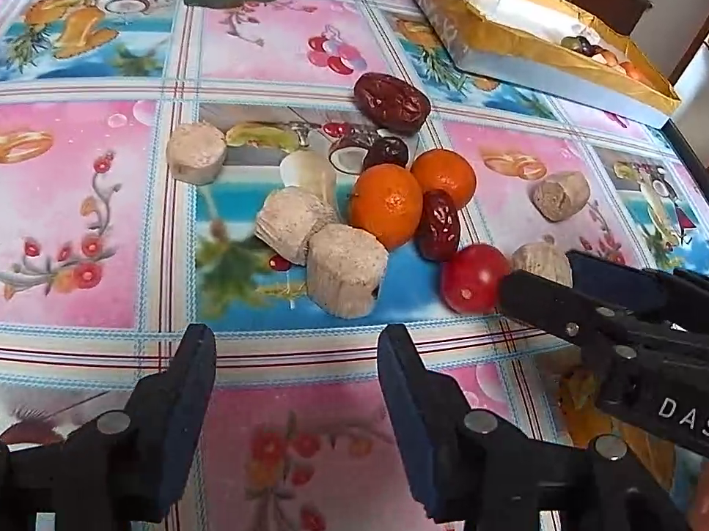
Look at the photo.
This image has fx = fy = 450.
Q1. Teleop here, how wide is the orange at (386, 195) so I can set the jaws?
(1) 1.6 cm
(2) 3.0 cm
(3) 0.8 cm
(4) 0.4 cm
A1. 2

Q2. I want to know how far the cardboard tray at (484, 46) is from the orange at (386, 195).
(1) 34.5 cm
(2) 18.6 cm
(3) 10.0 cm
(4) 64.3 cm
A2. 2

